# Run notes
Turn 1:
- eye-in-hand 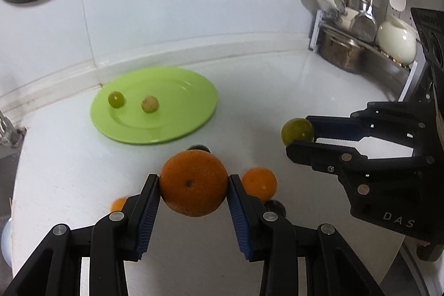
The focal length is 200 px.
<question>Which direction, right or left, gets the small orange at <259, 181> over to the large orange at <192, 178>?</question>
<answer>Left.</answer>
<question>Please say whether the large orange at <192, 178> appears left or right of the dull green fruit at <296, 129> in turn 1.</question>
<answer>Left.</answer>
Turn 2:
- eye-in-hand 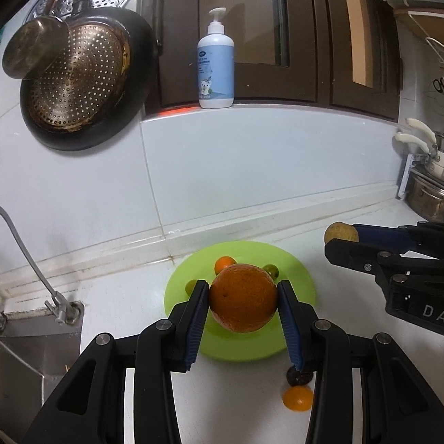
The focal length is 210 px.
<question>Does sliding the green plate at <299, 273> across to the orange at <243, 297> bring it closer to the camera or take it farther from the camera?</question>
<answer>Closer.</answer>
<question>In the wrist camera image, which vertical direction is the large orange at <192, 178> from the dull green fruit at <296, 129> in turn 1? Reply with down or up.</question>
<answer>Down.</answer>
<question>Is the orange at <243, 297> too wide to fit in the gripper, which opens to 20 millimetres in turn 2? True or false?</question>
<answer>True.</answer>
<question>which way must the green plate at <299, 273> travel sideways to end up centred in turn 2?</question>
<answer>Left.</answer>
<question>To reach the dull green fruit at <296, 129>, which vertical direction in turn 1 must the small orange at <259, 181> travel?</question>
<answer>Up.</answer>
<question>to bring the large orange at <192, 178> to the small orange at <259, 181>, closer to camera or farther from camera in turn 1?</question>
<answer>Farther.</answer>
